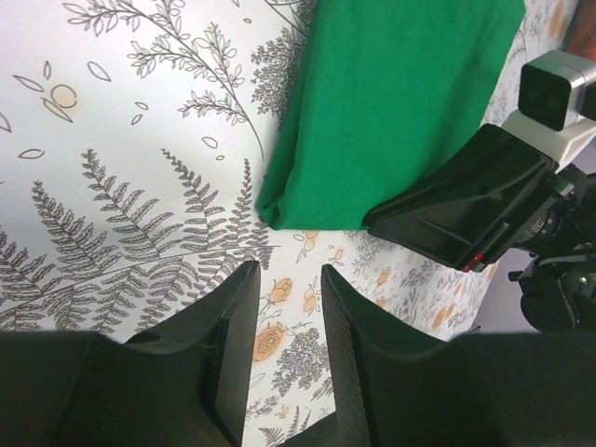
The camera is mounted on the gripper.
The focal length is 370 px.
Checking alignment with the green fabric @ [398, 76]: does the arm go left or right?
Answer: From the hand's current position, the green fabric is to the right.
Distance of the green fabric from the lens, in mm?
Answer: As far as I can tell, the green fabric is 225 millimeters from the camera.
